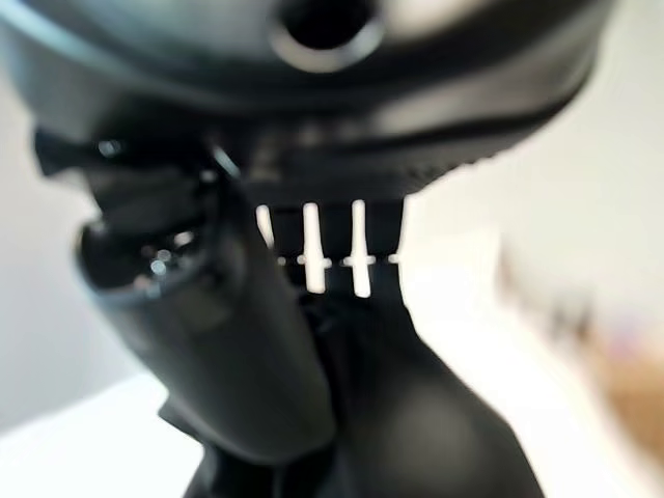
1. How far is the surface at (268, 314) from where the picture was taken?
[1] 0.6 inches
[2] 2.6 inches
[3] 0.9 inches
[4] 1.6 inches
2
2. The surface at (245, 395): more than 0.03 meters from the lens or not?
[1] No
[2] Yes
2
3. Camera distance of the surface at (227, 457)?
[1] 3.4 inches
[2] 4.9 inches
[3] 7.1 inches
1
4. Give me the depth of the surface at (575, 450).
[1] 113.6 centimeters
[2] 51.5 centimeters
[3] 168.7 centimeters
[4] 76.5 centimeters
2
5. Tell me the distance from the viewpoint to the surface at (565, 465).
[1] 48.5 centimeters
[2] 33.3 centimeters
1
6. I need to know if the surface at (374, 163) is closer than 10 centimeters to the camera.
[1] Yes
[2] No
1
